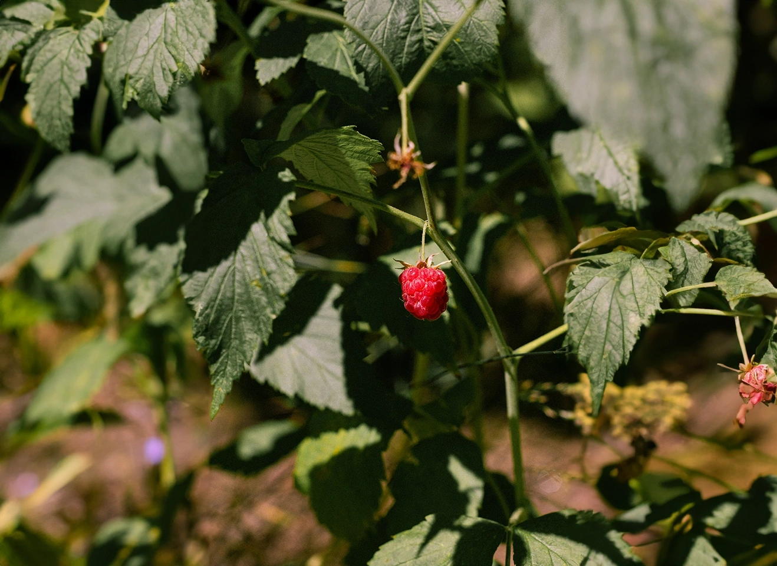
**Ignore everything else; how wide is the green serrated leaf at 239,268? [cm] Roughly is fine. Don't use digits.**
Three centimetres

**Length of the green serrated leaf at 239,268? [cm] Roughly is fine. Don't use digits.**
Eight centimetres

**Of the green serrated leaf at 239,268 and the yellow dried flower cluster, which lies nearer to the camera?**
The green serrated leaf

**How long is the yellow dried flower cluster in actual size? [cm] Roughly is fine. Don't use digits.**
Six centimetres

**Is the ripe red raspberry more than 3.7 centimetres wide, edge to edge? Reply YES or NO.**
NO

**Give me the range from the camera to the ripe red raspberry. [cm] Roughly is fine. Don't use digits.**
Twenty-five centimetres

